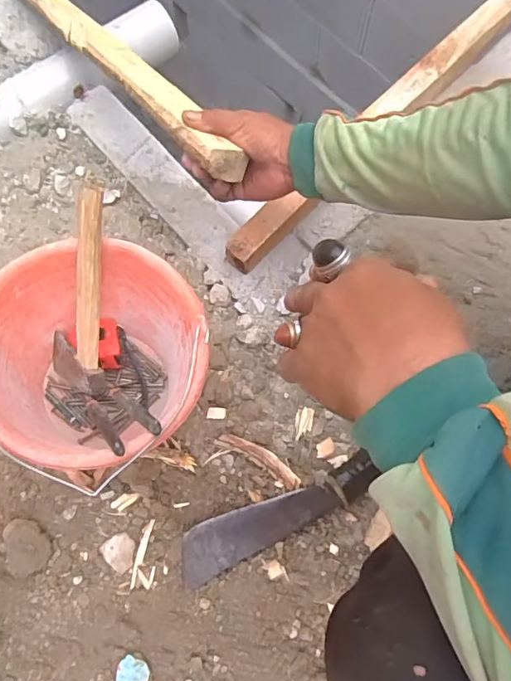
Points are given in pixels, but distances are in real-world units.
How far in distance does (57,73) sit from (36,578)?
2.305 ft

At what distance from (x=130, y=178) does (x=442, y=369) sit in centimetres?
62.1

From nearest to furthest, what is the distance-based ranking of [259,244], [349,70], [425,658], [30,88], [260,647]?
1. [425,658]
2. [260,647]
3. [259,244]
4. [30,88]
5. [349,70]

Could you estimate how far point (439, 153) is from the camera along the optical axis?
1.376 ft

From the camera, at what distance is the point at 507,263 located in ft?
2.299

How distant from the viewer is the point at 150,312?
605mm

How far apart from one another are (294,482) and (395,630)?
358 mm

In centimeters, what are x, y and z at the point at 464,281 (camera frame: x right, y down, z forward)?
(28.7, -8.0, 69.4)

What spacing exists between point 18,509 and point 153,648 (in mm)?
217

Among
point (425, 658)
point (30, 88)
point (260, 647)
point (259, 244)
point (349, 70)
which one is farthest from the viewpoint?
point (349, 70)

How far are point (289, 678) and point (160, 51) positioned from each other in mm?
879

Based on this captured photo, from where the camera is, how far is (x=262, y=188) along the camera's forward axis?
555 millimetres

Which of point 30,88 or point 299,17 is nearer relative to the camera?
point 30,88

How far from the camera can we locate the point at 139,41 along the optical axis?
2.547 feet

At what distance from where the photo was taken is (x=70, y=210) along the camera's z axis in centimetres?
71.3

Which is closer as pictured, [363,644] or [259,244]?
[363,644]

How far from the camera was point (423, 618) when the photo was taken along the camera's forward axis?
9.43 inches

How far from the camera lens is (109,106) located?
0.758 metres

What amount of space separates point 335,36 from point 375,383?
5.005 ft

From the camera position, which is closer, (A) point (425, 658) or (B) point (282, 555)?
(A) point (425, 658)

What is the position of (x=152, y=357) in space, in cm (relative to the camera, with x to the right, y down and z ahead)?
(-13.9, 2.3, 66.0)

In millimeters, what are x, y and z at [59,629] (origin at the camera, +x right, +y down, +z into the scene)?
(-204, 301, 494)

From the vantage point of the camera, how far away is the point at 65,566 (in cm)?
53.0
